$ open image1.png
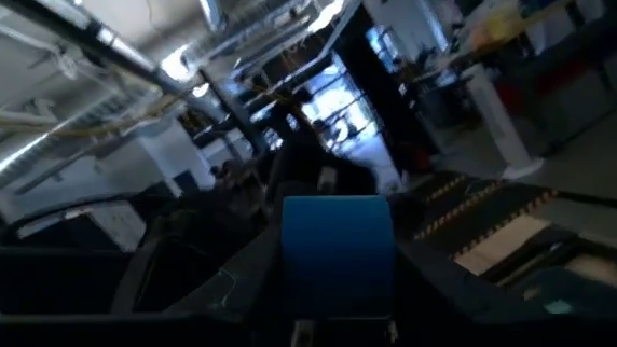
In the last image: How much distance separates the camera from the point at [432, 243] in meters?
2.5 metres.

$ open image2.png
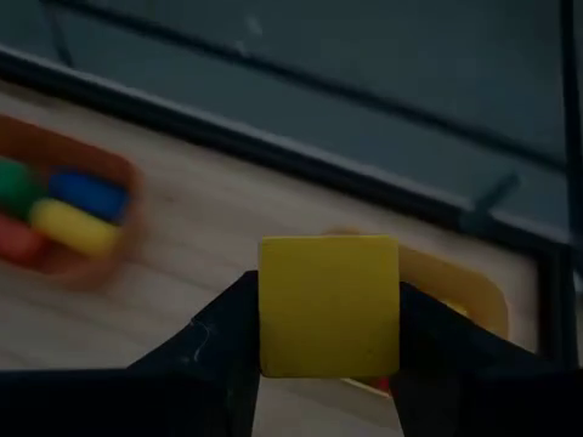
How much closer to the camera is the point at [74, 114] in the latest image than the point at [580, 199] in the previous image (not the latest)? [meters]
1.7 metres.

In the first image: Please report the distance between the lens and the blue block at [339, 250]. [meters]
0.1 metres.

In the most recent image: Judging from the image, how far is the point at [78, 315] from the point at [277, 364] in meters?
0.3 metres.

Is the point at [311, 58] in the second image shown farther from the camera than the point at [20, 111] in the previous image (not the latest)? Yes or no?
No.

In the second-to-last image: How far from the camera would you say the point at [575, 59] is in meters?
2.8 metres.

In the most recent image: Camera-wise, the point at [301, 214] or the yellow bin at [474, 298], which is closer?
The yellow bin at [474, 298].

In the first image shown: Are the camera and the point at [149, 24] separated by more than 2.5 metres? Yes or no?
Yes.

